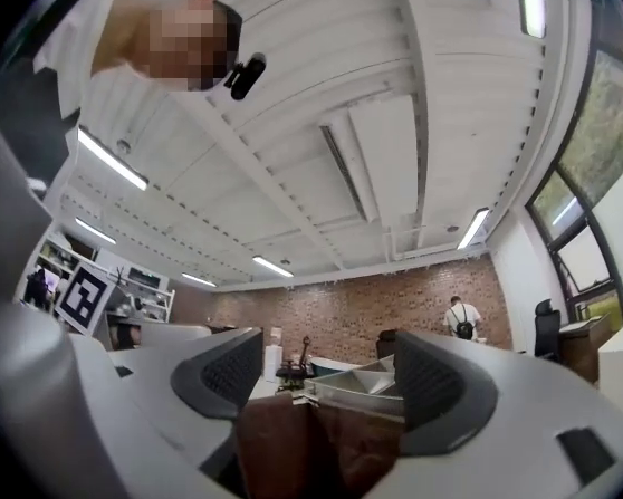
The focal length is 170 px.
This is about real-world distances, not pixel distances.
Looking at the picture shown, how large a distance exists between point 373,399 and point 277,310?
15.409 ft

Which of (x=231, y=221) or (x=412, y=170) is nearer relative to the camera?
(x=412, y=170)

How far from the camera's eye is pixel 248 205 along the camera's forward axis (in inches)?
99.31

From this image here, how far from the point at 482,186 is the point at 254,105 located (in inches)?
127.94

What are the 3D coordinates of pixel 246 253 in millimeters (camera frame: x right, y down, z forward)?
(-1548, 110, 3911)

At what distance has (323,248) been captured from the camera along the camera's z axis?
10.518 ft

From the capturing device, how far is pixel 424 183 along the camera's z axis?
1.704 metres

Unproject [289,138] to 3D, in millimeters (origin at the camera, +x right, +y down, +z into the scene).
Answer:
(-246, -1134, 1549)

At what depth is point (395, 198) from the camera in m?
1.741

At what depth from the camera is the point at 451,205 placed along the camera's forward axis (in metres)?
2.192

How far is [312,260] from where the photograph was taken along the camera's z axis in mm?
4198

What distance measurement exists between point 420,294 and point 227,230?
4.263 metres

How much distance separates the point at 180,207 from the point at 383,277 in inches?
171.70

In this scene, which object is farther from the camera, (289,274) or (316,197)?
(289,274)

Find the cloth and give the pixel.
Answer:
(307,449)

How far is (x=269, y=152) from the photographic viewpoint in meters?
1.700

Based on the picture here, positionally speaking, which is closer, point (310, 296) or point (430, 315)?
point (430, 315)

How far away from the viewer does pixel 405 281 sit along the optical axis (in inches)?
135.86
